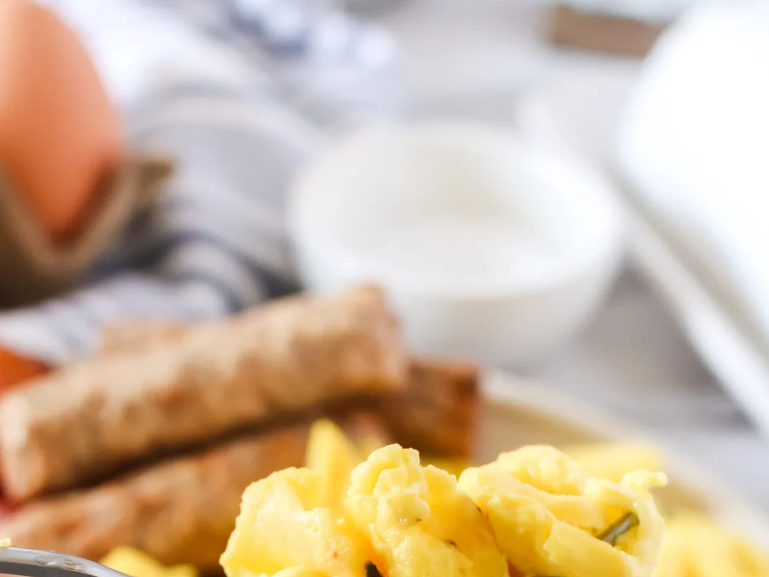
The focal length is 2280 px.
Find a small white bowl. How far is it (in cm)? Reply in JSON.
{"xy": [460, 236], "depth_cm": 57.6}
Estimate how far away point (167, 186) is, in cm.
56.7
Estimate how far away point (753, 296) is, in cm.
54.6
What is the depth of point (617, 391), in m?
0.570
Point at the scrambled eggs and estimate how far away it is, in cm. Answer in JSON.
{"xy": [434, 559], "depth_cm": 33.7}
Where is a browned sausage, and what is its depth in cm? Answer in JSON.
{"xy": [193, 390], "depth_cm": 46.8}
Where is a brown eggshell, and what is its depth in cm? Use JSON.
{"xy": [23, 102], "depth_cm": 53.4}
